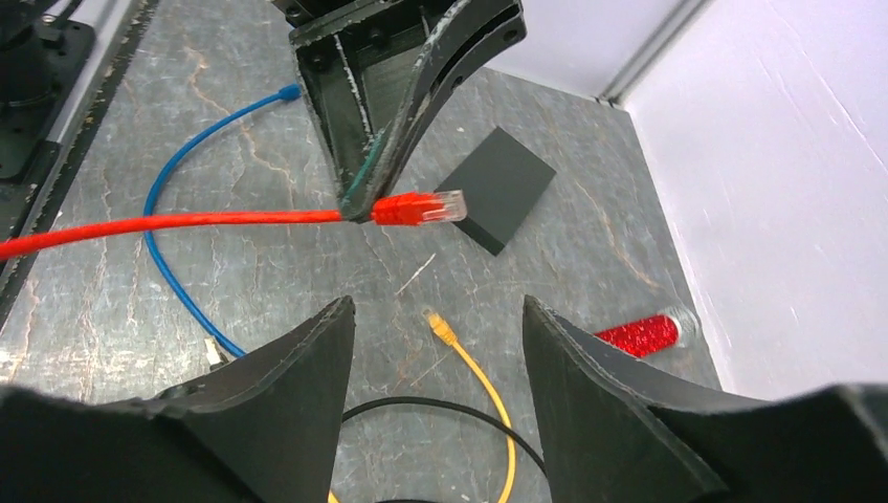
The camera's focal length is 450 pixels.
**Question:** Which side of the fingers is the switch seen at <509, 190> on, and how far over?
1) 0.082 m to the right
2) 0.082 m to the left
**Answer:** 1

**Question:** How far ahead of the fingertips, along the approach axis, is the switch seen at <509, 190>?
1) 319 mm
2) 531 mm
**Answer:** 1

